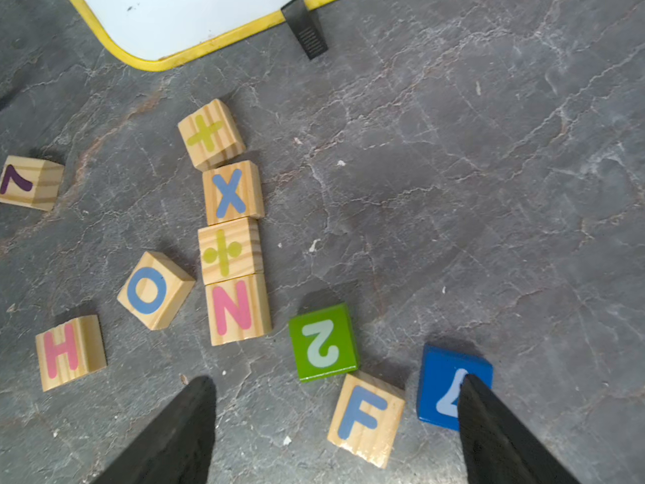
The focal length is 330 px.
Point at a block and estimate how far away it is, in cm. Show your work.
Position in the image: (154, 292)
Edge pixels: (131, 274), (180, 307)
Apparent span = √((180 - 131)² + (307 - 274)²) = 59 px
True span ≈ 3.3 cm
Depth = focal length · true span / apparent span = 330 · 3.3 / 59 = 18.5 cm
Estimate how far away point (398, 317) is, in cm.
17.7
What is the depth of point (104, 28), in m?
0.189
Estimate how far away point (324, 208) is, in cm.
19.4
